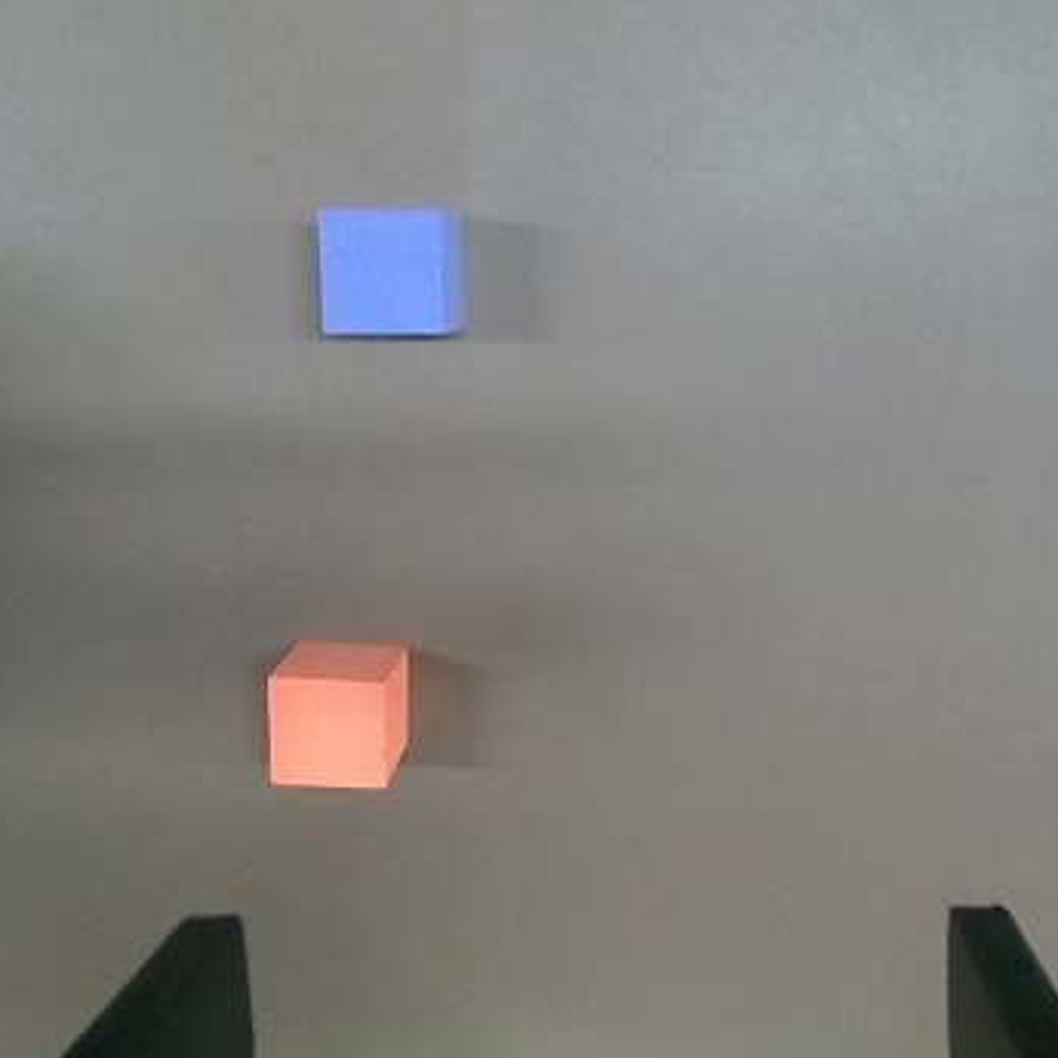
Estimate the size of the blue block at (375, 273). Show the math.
Real size ≈ 6.7 cm
Edges: (321, 273), (462, 273)
Apparent size = 462 - 321 = 141 px
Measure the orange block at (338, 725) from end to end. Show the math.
Real size ≈ 7.7 cm
Edges: (338, 644), (338, 785)
Apparent size = 785 - 644 = 141 px
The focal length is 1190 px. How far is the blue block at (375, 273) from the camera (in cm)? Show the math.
Depth = focal length · real size / apparent size = 1190 · 6.7 / 141 = 56.5 cm
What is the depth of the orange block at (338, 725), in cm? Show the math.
Depth = focal length · real size / apparent size = 1190 · 7.7 / 141 = 65.0 cm
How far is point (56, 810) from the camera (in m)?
0.70
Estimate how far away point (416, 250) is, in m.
0.57
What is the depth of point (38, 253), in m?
0.63
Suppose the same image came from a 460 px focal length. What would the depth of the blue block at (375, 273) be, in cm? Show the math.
Depth = focal length · real size / apparent size = 460 · 6.7 / 141 = 21.9 cm
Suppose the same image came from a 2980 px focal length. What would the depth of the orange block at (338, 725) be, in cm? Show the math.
Depth = focal length · real size / apparent size = 2980 · 7.7 / 141 = 162.7 cm
